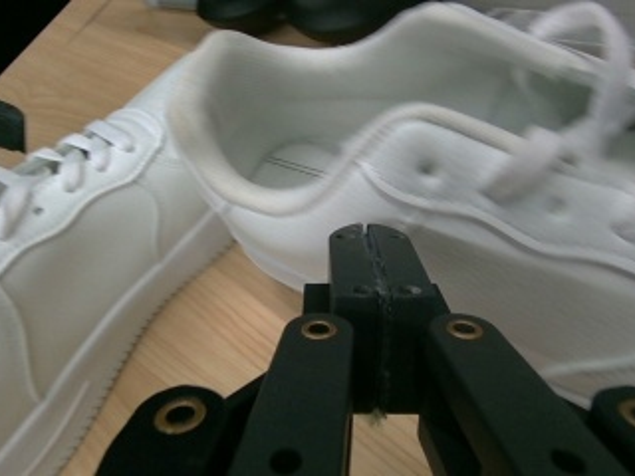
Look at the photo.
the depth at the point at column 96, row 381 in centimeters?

~22.3cm.

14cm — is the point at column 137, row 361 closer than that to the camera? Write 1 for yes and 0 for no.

0

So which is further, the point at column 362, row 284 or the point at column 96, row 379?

The point at column 96, row 379.

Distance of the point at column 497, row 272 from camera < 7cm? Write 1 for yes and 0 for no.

0

